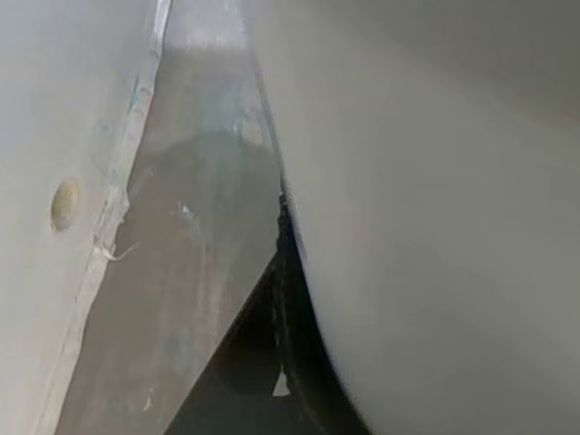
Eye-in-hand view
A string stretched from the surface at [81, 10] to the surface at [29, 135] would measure 56 mm.
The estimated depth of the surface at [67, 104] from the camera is 259 mm.
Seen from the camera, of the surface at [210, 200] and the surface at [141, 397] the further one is the surface at [210, 200].
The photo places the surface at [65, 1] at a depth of 255 mm.
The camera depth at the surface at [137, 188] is 284 mm.
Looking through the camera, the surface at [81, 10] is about 265 mm away.
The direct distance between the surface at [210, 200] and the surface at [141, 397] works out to 81 mm.
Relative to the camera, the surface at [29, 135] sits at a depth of 240 mm.
